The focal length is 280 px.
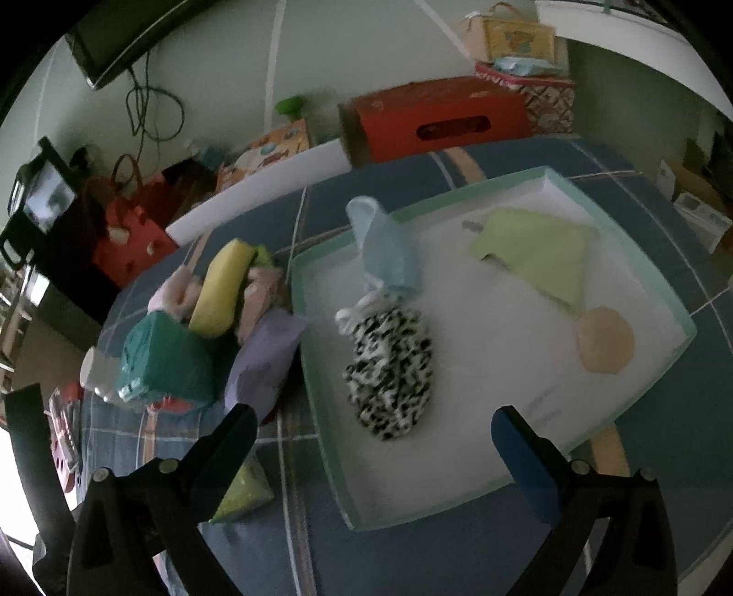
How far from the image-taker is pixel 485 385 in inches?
7.07

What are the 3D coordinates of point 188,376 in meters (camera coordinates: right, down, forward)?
(-0.167, 0.049, 0.216)

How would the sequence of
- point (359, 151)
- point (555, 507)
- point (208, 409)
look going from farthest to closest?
point (359, 151) → point (208, 409) → point (555, 507)

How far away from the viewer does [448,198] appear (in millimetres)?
249

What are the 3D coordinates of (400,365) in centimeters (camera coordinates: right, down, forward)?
(1.8, 2.6, 17.4)

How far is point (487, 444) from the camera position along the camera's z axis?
0.160 metres

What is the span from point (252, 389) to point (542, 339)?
0.217 meters

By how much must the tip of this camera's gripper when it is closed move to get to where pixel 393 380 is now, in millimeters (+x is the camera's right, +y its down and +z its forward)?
(13, -1, 40)

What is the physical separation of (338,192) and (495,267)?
24.3 cm

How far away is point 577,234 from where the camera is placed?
0.634 feet

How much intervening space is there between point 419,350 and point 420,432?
0.185 feet

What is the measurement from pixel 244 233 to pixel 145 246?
35.5 cm

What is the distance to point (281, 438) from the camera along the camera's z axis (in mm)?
203

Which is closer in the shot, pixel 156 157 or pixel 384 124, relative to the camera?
pixel 384 124

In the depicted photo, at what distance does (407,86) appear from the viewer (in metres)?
0.499

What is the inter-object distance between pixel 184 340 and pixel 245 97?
2.188ft

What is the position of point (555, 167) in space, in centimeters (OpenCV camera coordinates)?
(24.6, -20.8, 27.3)

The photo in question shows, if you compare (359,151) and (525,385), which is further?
(359,151)

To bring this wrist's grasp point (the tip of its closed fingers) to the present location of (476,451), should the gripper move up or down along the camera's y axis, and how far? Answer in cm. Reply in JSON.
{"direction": "down", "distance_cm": 4.6}

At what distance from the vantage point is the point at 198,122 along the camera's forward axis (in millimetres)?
505

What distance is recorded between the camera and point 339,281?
26.4 centimetres

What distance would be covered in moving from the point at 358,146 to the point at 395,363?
586 millimetres

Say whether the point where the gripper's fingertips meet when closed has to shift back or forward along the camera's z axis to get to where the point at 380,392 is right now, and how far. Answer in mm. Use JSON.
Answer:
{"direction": "forward", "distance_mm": 44}

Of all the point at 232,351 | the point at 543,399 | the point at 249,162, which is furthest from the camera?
the point at 249,162

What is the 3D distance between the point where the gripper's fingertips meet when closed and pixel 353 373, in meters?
0.046

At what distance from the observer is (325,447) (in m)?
0.165
